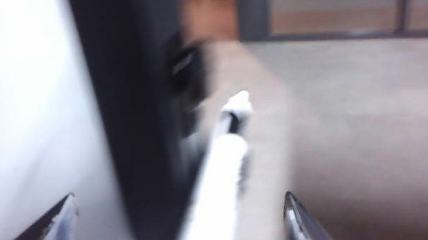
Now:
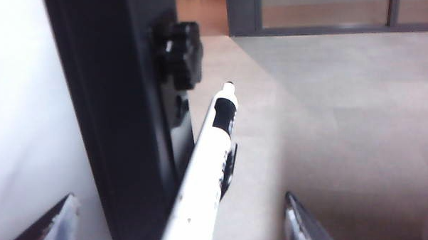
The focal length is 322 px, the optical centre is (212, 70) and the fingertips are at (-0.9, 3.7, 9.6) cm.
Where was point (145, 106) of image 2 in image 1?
[156, 120]
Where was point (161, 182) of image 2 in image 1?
[171, 187]
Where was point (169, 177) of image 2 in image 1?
[179, 182]
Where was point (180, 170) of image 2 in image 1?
[189, 175]
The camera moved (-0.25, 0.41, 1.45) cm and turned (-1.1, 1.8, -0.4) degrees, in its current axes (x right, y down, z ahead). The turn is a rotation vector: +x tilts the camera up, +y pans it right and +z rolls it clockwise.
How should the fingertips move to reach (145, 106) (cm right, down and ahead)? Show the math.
In image 1: (156, 120)
Lens distortion: small
Corrected for the turn = (156, 120) rotated by (1.1, -1.8, 0.4) degrees = (145, 114)
Parallax in y = 114 − 106 = 8 px, too small to triangulate
Estimated depth ≈ 11.0 cm
Right of the camera = (x − centre x) × depth / focal length = (145 − 212) × 11.0 / 322 = -2.3 cm
Down from the camera = (y − centre y) × depth / focal length = (106 − 70) × 11.0 / 322 = 1.2 cm
Offset = (right, down, depth) − fingertips = (-2.3, 1.2, 11.0) − (-0.9, 3.7, 9.6) = (-1.4, -2.5, 1.4) cm
If I closed now, would that point be between the fingertips? no
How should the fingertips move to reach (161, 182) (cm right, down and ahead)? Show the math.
In image 1: (171, 187)
Lens distortion: small
Corrected for the turn = (171, 187) rotated by (1.1, -1.8, 0.4) degrees = (160, 180)
Parallax in y = 180 − 182 = -2 px, too small to triangulate
Estimated depth ≈ 12.2 cm
Right of the camera = (x − centre x) × depth / focal length = (161 − 212) × 12.2 / 322 = -1.9 cm
Down from the camera = (y − centre y) × depth / focal length = (182 − 70) × 12.2 / 322 = 4.2 cm
Offset = (right, down, depth) − fingertips = (-1.9, 4.2, 12.2) − (-0.9, 3.7, 9.6) = (-1.0, 0.5, 2.6) cm
If I closed now, would that point be between the fingertips? no
